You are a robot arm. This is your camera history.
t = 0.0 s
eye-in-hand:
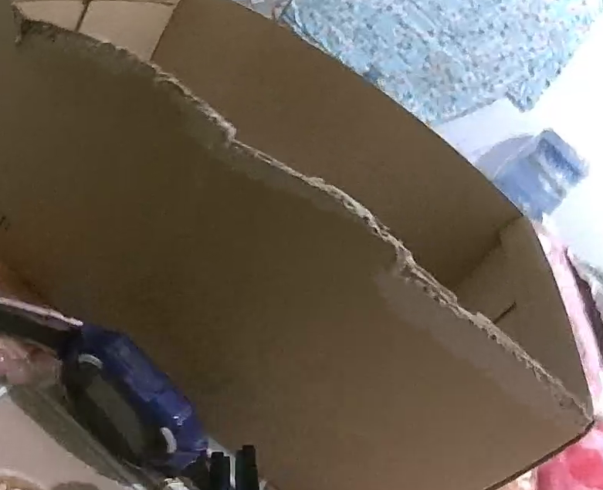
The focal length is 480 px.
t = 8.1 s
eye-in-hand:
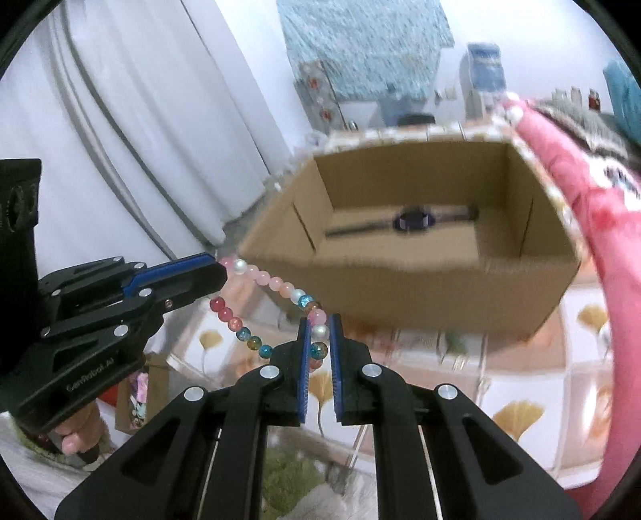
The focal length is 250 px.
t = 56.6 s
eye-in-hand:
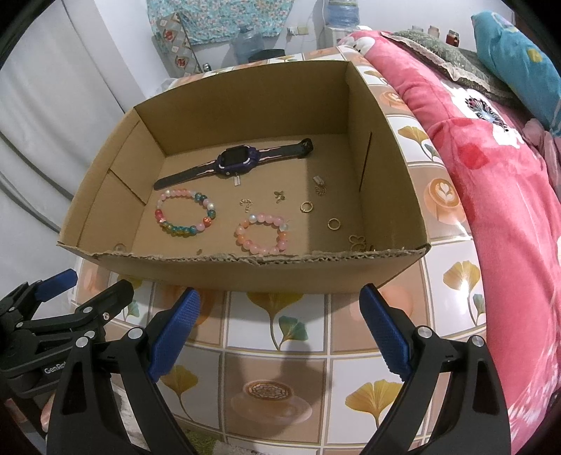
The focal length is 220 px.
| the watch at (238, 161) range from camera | 25.7 cm. |
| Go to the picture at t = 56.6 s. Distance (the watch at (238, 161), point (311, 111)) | 11.4 cm. |
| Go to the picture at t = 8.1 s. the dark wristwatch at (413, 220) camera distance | 33.5 cm. |
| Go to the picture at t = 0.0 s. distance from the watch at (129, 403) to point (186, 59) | 30.7 cm. |
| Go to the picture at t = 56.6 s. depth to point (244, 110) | 24.8 cm. |
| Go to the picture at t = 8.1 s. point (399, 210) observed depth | 37.2 cm. |
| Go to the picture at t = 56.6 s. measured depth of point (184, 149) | 30.8 cm. |
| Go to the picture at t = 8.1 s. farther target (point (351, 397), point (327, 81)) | Point (327, 81). |
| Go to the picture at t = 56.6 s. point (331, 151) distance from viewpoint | 25.9 cm. |
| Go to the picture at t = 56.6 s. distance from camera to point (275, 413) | 14.7 cm. |
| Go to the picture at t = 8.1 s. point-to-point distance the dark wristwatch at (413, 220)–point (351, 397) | 31.1 cm. |
